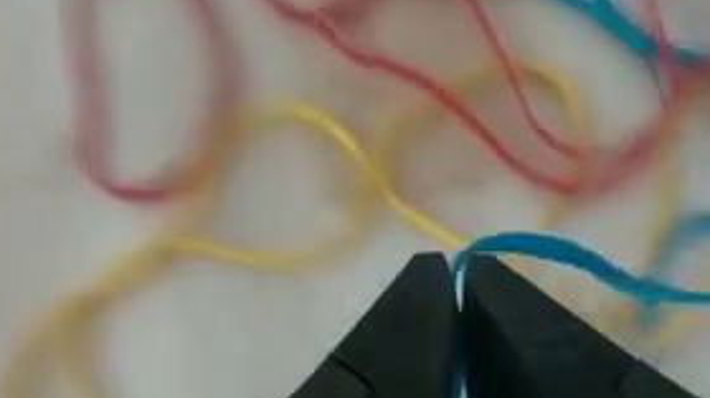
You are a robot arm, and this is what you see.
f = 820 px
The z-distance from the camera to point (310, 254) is 6.9 inches.
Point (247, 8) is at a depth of 7.7 inches.
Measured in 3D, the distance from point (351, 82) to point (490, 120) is 1.3 inches.
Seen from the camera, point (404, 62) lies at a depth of 7.4 inches.
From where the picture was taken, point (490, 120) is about 7.1 inches away.
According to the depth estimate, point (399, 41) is 7.4 inches from the camera.
